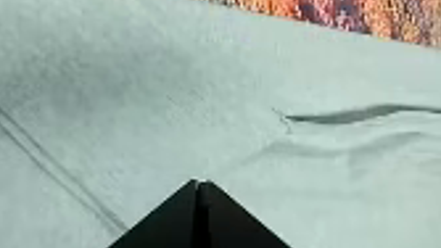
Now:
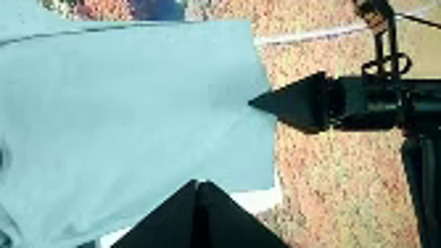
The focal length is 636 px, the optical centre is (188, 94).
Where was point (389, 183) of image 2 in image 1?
out of view
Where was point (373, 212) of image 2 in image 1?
out of view
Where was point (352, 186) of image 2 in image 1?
out of view
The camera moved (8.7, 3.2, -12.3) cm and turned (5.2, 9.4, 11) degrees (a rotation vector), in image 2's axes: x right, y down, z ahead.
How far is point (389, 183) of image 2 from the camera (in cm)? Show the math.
In image 1: out of view, so can't triangulate
Depth by eye: about 87.7 cm
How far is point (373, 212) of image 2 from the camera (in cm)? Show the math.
In image 1: out of view, so can't triangulate
Depth by eye: about 84.2 cm
